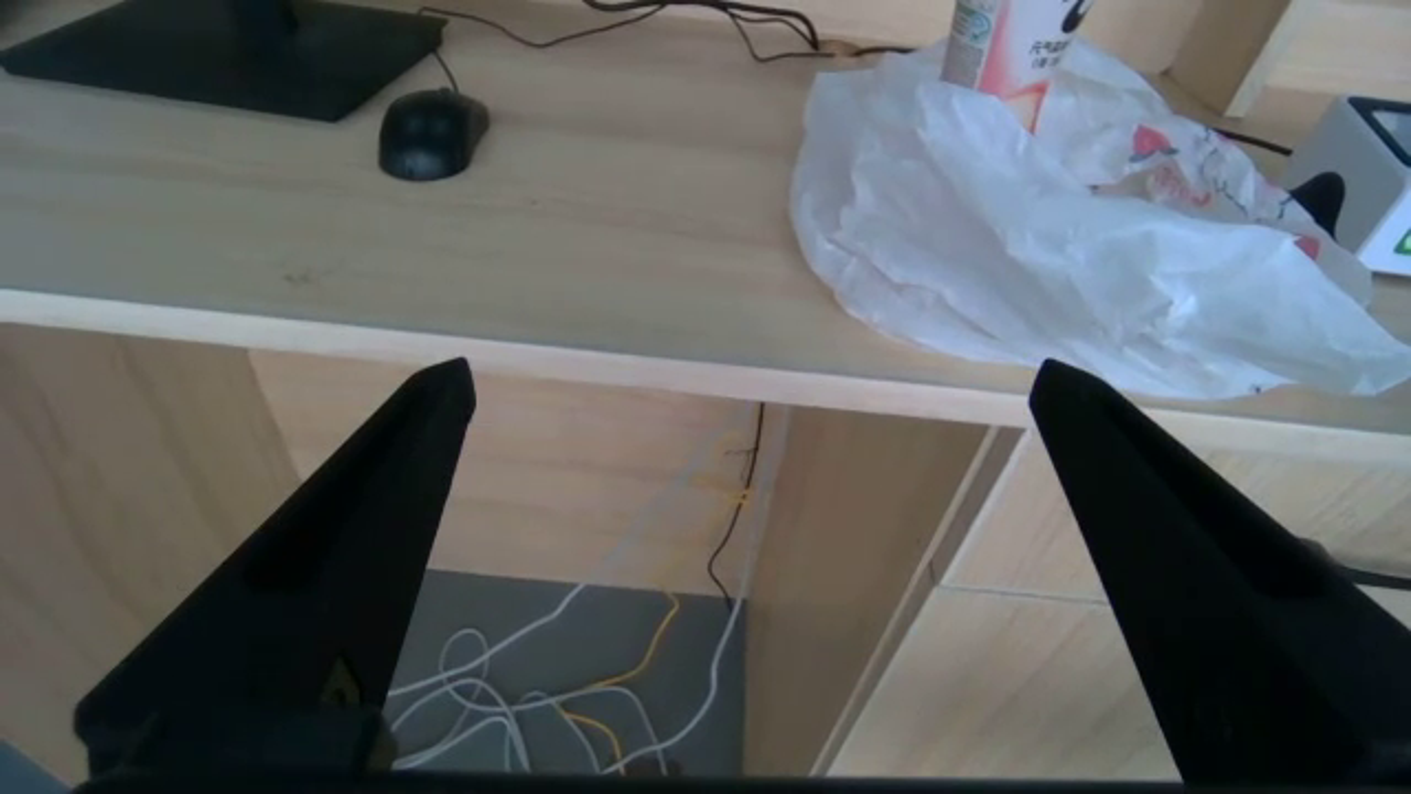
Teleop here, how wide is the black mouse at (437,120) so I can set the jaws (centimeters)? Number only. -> 5.7
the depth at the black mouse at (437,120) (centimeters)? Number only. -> 40.3
